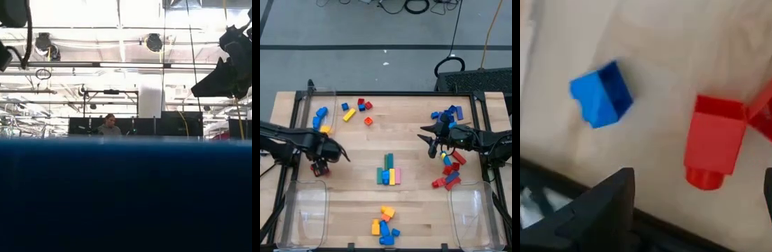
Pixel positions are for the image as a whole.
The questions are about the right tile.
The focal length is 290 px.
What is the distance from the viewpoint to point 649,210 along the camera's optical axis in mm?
246

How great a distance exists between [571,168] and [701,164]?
117 millimetres

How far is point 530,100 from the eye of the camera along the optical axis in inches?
8.88

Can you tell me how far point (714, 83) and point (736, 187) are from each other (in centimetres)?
8.4

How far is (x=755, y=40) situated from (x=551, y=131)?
0.16 m

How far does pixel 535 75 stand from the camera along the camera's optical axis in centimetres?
21.5

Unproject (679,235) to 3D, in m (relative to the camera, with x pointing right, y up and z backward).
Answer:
(0.029, -0.092, -0.240)

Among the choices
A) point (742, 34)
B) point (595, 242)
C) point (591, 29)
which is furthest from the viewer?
point (591, 29)

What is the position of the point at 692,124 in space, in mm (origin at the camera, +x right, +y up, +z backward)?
(27, 1, -169)

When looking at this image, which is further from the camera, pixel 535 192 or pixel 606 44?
pixel 535 192

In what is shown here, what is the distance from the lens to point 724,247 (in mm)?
245

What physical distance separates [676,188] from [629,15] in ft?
0.43

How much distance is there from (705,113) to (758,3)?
0.07 meters

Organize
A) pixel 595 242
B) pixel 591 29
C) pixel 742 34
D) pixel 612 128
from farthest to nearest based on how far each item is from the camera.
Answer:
pixel 612 128 → pixel 591 29 → pixel 742 34 → pixel 595 242

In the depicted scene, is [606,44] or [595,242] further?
[606,44]

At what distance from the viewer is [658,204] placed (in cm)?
24.1

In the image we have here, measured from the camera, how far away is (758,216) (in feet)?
0.73

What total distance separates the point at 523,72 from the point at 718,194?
0.559ft

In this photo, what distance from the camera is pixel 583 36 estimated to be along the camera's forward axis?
19.4 centimetres

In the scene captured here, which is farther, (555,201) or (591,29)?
(555,201)

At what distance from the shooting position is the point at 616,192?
0.09 m

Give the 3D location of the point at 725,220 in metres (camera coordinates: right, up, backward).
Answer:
(0.066, -0.078, -0.232)

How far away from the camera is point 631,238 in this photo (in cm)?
22.2
